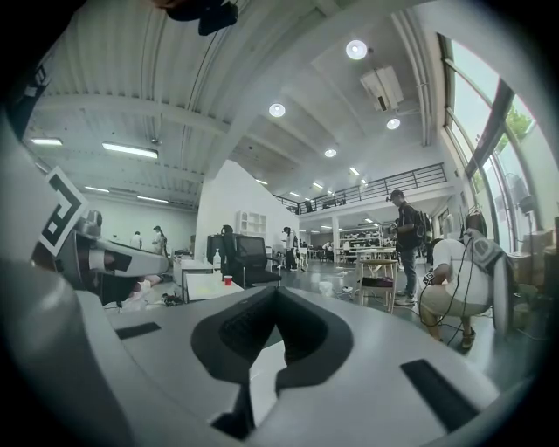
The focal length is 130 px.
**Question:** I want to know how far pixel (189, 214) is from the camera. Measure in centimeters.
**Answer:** 460.1

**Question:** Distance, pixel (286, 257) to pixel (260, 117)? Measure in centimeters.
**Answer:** 545.9

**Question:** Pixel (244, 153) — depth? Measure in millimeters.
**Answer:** 6299

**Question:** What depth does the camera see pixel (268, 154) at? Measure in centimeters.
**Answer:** 653.6

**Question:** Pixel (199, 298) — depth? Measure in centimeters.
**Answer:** 73.2

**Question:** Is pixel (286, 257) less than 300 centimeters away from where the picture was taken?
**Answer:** no

